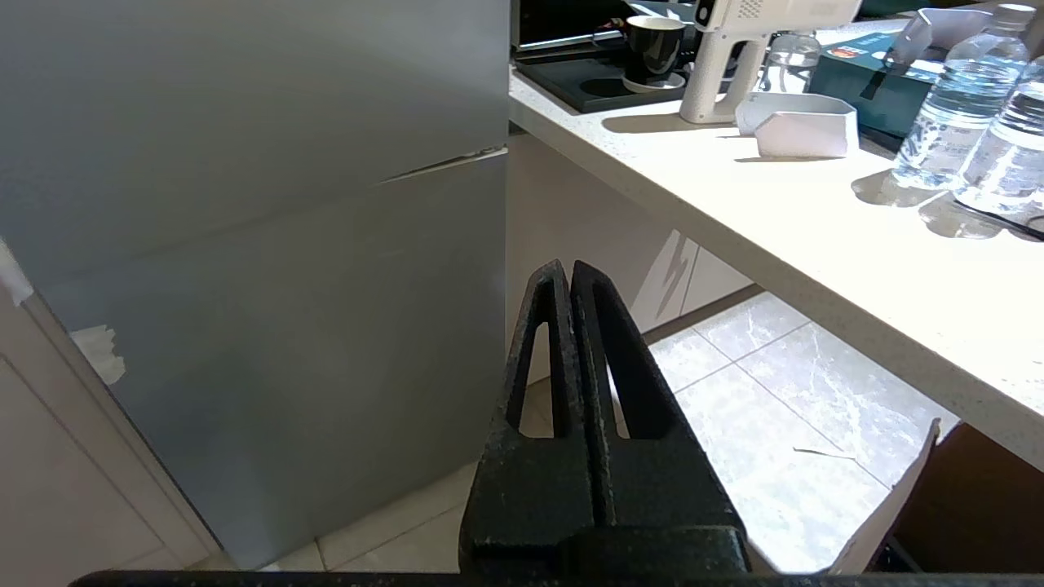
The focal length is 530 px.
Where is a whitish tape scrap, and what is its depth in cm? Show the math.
Location: (92, 339)
Edges: (88, 329), (122, 375)
Apparent span = √((122 − 88)² + (375 − 329)²) = 57 px
Actual span ≈ 7.6 cm
Depth = focal length × actual span ÷ apparent span = 530 × 7.6 ÷ 57 = 70.7 cm
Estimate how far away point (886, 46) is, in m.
0.761
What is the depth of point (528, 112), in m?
0.793
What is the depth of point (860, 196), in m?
0.601
